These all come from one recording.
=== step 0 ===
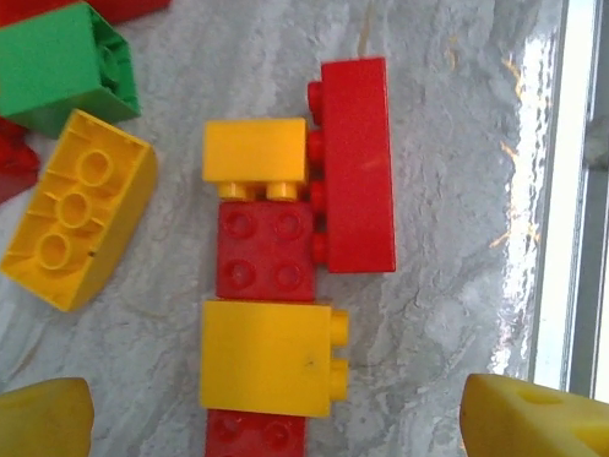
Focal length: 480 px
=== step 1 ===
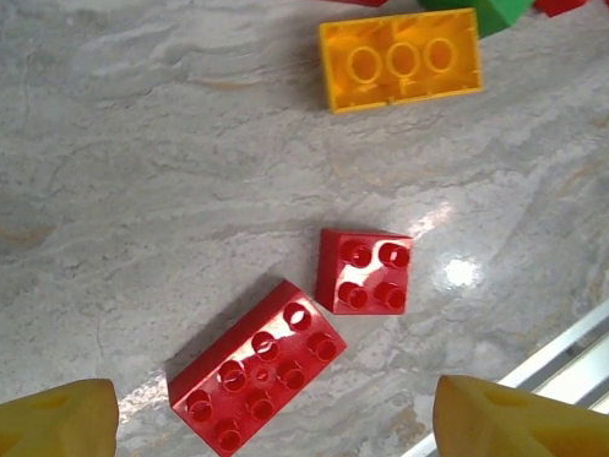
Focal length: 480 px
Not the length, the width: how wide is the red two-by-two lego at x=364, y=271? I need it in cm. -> 3.6 cm
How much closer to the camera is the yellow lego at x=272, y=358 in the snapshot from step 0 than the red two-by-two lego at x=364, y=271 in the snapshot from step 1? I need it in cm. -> 4.6 cm
